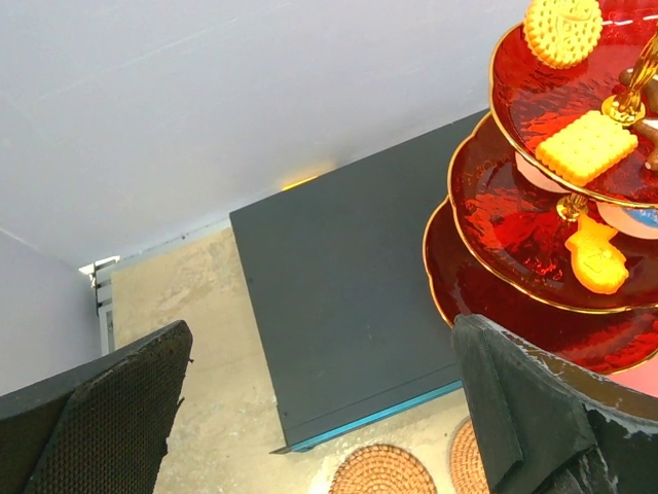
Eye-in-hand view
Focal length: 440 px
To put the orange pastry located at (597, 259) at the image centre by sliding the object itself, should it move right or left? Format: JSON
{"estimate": "left"}
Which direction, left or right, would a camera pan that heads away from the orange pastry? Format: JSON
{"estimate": "left"}
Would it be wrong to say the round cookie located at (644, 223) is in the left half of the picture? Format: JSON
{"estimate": "yes"}
